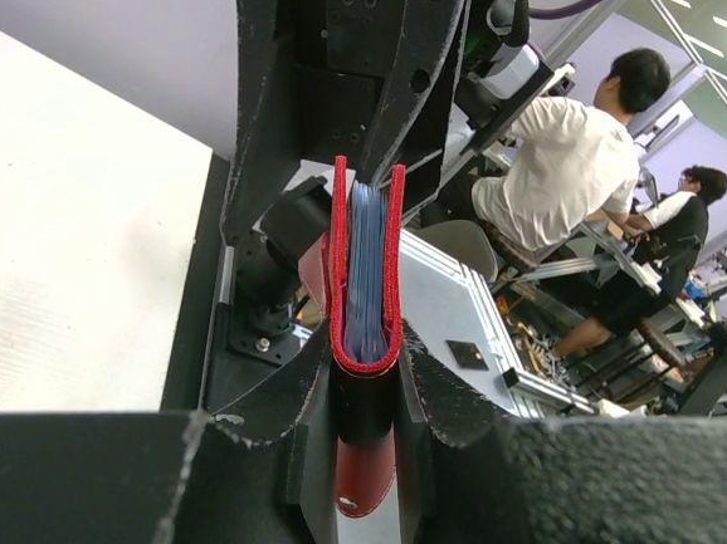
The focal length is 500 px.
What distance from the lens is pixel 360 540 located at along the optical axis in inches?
17.11

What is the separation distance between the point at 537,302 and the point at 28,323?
326.5 centimetres

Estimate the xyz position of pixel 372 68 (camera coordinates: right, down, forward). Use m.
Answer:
(0.004, -0.089, 0.215)

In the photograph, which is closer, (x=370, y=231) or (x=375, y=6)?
(x=370, y=231)

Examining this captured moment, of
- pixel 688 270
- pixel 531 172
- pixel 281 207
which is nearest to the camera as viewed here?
pixel 281 207

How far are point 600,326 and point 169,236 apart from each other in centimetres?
317.6

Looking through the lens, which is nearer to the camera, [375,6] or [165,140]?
[375,6]

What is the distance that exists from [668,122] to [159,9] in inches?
137.51

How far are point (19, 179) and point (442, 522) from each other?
52.9cm

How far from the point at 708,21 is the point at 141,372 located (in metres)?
4.62

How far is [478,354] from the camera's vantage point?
32.45 inches

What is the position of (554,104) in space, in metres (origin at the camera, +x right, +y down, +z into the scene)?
(0.654, -0.574, 1.672)

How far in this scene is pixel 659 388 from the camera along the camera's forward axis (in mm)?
3297

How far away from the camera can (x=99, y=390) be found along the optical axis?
0.38 m

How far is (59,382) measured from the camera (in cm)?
36.2

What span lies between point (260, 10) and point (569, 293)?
353.2 centimetres

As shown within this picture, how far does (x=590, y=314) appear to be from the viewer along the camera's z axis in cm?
326.4

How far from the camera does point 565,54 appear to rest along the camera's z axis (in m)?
0.74

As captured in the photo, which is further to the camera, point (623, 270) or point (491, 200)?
point (623, 270)

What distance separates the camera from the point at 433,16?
0.17 m

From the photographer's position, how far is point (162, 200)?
568 millimetres

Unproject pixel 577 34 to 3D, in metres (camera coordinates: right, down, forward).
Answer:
(0.319, -0.353, 0.721)

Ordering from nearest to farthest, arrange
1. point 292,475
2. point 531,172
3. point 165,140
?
point 292,475, point 165,140, point 531,172
